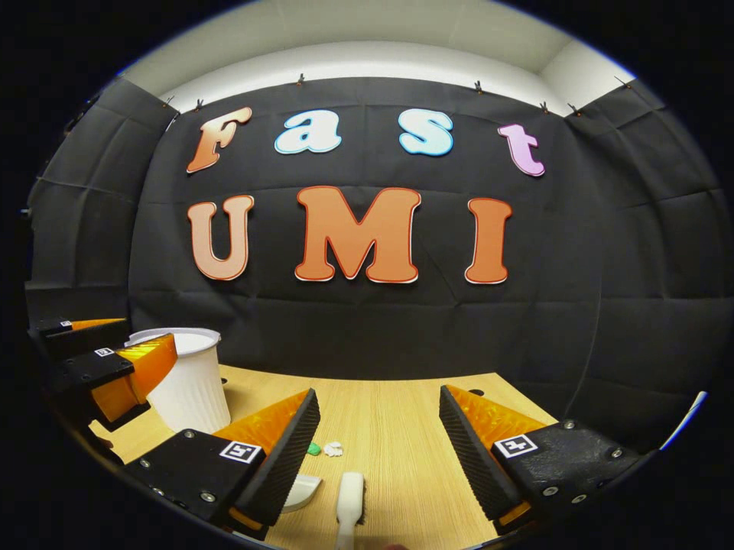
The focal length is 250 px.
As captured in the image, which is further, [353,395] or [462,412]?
[353,395]

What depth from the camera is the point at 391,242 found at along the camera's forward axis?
24.83 inches

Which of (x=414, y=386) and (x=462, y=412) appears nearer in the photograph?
(x=462, y=412)

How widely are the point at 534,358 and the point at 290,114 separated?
1.29m

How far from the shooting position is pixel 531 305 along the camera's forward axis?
65.9 cm

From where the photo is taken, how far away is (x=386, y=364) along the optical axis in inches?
26.60

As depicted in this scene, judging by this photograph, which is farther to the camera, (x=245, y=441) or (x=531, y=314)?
(x=531, y=314)

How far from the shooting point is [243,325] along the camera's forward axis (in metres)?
0.66

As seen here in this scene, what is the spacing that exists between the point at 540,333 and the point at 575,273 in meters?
0.28

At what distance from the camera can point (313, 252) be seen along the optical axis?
0.63 m

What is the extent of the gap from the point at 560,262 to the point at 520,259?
18.7cm

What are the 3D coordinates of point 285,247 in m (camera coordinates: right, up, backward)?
(-0.223, 0.085, -0.642)

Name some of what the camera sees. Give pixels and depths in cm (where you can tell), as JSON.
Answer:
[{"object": "trash", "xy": [335, 449], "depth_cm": 35.8}, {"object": "desktop", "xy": [400, 428], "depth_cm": 44.8}, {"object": "white broom", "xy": [351, 496]}, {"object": "bin", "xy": [185, 382], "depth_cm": 27.1}]

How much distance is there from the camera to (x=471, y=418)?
9.5cm

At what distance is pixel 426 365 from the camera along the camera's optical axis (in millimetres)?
677

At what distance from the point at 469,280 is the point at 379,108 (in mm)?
691

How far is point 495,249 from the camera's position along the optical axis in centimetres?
63.9

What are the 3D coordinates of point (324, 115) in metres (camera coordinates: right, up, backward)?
(-0.142, 0.597, -0.638)
